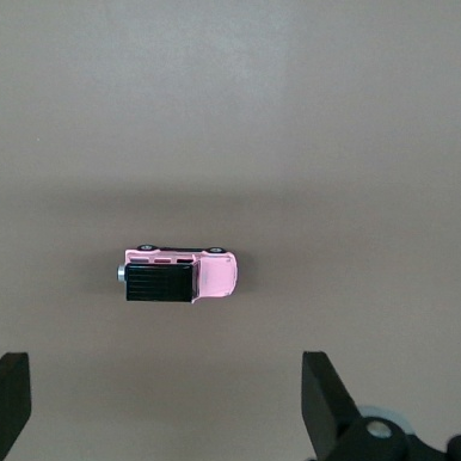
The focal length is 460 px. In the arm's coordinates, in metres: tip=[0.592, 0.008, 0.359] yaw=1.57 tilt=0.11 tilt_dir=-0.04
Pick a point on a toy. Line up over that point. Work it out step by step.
Toy: at (157, 274)
Spot straight below the gripper: (188, 179)
Error right in the image ≈ -0.034 m
Error up in the image ≈ -0.090 m
Image right, in the arm's axes = (cos(yaw), sin(yaw)) = (cos(1.57), sin(1.57)) = (0.001, 1.000)
Image up, in the arm's axes = (-sin(yaw), cos(yaw)) = (-1.000, 0.001)
Move = error right × image right + error up × image up = -0.034 × (0.001, 1.000) + (-0.090) × (-1.000, 0.001) = (0.090, -0.034) m
Goal = tip + move = (0.592, 0.008) + (0.090, -0.034) = (0.682, -0.026) m
Distance to move = √(0.090² + (-0.034)²) = 0.096 m
Lined up before the move (within 0.02 m)? 0.096 ≥ 0.02, so no
